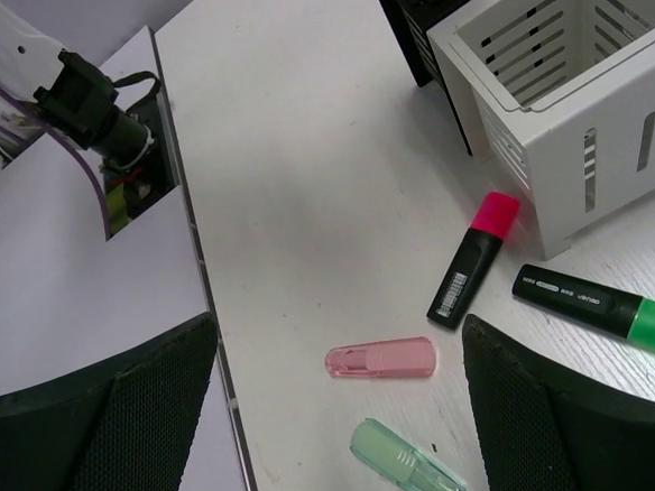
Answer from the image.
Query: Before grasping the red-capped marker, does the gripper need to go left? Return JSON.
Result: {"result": false}
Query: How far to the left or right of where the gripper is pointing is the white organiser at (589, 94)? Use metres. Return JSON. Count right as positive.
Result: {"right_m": 0.108}
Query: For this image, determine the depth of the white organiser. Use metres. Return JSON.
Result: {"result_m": 0.192}
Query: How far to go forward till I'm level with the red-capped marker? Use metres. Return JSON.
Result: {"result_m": 0.135}
